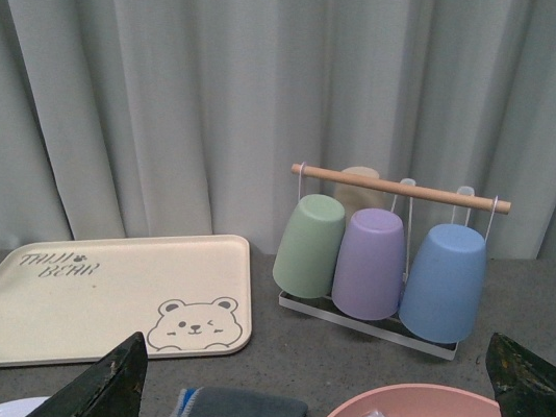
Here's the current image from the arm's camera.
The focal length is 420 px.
Question: Tell me the sideways offset of the cup rack at 388,328 relative to the end effector. Measure in mm.
Answer: right: 128 mm

Question: i need the depth for the cup rack at 388,328
Measure in mm.
Answer: approx. 498 mm

